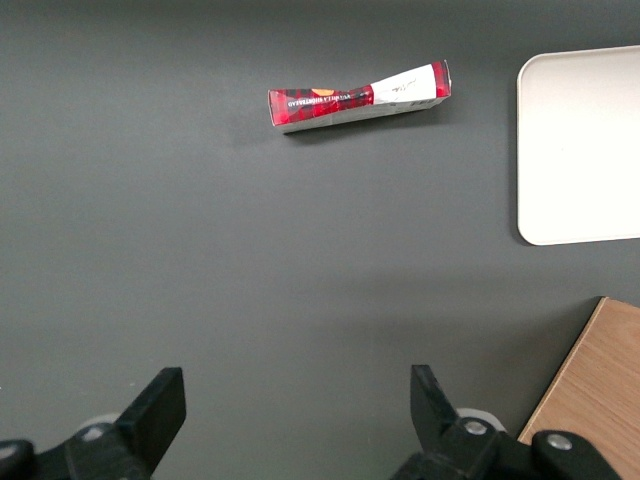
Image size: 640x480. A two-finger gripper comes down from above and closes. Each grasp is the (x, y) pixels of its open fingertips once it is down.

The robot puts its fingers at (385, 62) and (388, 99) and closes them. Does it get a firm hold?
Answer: No

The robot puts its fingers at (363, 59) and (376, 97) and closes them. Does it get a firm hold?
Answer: No

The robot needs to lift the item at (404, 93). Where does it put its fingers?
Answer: [[355, 83], [361, 119]]

